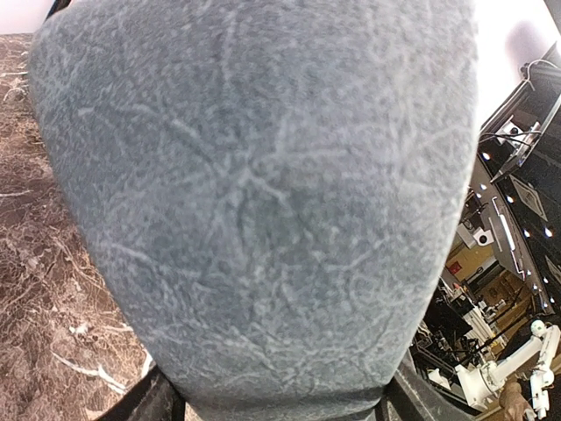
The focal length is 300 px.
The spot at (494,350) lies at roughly 248.6 cm from the camera.
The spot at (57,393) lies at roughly 16.3 cm from the camera.
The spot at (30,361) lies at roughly 16.3 cm from the camera.
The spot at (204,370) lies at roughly 6.8 cm from the camera.
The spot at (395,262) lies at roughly 5.5 cm from the camera.
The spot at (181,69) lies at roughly 4.2 cm from the camera.
